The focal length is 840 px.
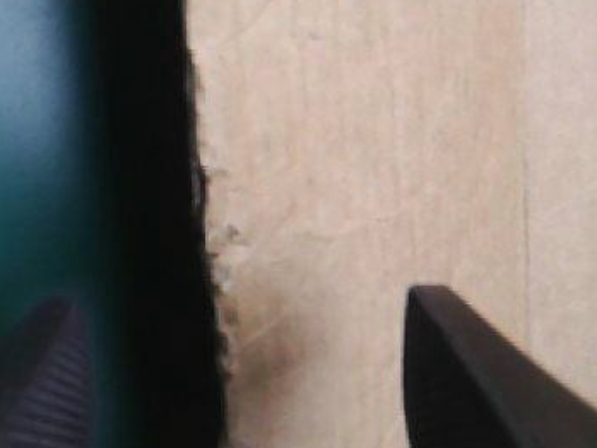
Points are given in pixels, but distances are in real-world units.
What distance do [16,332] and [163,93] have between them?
4.9 centimetres

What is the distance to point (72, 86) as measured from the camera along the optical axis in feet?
0.423

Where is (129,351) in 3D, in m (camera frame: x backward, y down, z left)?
(-0.146, 0.022, 0.029)

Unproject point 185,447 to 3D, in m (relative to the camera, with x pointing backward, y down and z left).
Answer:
(-0.158, 0.040, 0.021)

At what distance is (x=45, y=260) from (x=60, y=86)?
0.028 meters

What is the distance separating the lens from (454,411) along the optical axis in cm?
10.0

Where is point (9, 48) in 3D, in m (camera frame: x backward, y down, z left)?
(-0.122, -0.026, 0.043)

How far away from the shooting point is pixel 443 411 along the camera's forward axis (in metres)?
0.104

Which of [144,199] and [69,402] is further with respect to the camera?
[144,199]

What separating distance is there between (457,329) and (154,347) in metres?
0.063

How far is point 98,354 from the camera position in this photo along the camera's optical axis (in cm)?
14.3

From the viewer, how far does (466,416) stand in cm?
9.6

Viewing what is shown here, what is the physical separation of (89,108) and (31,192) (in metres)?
0.016

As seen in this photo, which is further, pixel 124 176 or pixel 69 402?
pixel 124 176

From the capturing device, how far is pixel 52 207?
0.132 meters

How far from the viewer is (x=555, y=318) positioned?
0.705 feet

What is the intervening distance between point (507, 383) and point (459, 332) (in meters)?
0.012

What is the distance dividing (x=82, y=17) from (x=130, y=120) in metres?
0.018

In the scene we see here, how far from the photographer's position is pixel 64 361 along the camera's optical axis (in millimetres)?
104

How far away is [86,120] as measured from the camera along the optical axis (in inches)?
5.19
